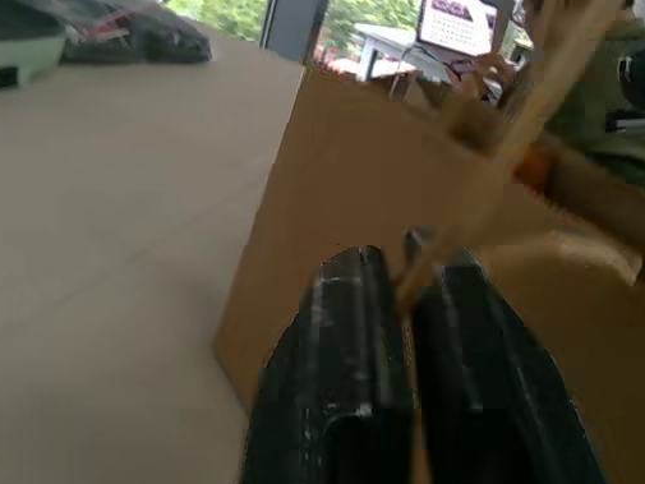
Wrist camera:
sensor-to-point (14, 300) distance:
233 millimetres
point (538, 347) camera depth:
66 millimetres
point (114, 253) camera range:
282 millimetres
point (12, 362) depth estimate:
207 millimetres
